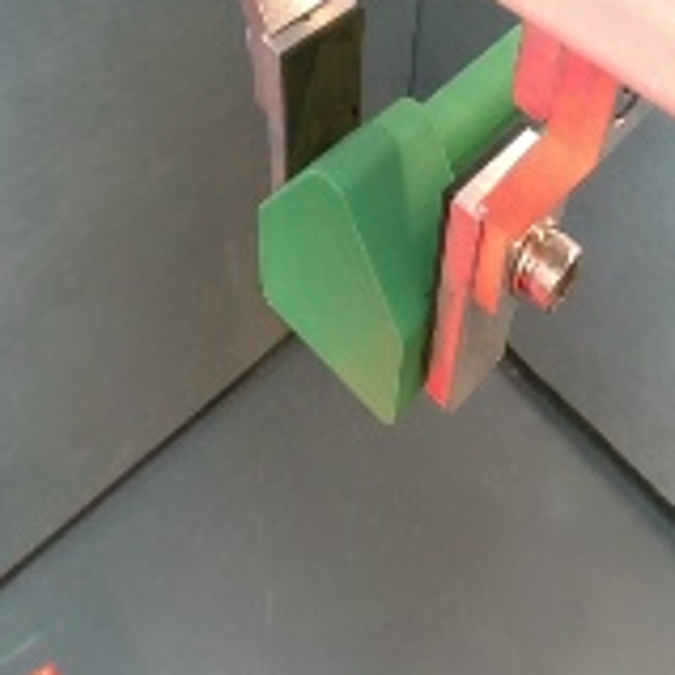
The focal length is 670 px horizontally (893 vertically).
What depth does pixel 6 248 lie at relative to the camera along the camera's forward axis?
0.32 m

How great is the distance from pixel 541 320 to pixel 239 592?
198 mm

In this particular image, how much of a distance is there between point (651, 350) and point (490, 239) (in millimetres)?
266

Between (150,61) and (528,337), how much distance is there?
23.0cm

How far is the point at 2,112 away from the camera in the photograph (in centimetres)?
31.4

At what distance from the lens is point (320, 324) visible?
15.2 cm

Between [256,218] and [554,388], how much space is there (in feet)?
0.59

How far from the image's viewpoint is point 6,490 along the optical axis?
317 millimetres

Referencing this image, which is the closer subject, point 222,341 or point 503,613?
point 503,613

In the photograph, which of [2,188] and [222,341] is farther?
[222,341]

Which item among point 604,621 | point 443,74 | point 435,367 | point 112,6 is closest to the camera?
point 435,367

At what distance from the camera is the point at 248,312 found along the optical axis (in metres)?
0.38

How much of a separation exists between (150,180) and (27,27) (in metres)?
0.07

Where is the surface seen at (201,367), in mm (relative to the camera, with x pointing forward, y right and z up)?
(364, -74, -13)

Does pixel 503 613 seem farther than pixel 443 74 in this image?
No

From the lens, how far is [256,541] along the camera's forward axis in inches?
13.16

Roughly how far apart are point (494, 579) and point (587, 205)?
0.525 ft

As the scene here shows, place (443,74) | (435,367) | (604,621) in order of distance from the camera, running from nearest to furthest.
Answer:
(435,367) < (604,621) < (443,74)

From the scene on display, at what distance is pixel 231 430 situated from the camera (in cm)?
36.6

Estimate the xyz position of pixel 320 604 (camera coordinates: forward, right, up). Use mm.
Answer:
(318, -8, -98)

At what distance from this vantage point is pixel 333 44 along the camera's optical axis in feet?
0.47

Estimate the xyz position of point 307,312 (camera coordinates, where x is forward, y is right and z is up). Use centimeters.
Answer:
(15.4, -0.7, 0.4)

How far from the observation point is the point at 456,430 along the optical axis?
36.6 centimetres
